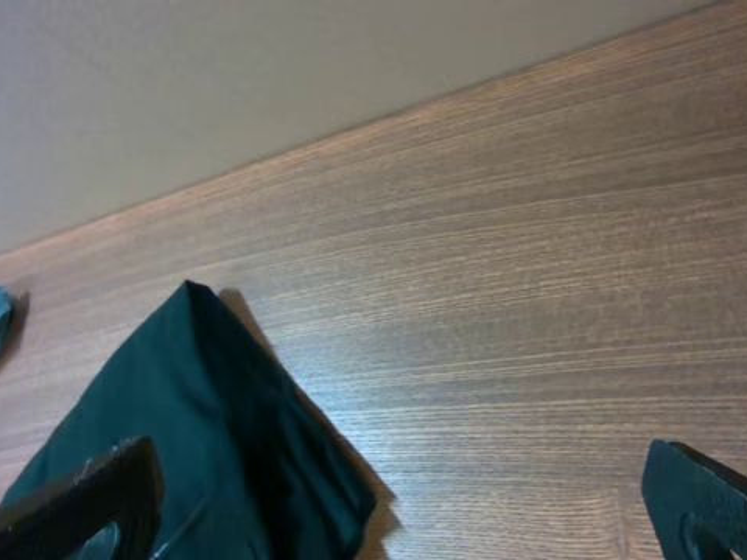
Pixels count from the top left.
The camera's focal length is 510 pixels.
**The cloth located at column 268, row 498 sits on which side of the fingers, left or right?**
Left

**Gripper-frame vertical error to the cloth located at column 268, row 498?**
Down: 182 mm

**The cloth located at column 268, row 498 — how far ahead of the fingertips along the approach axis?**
154 mm

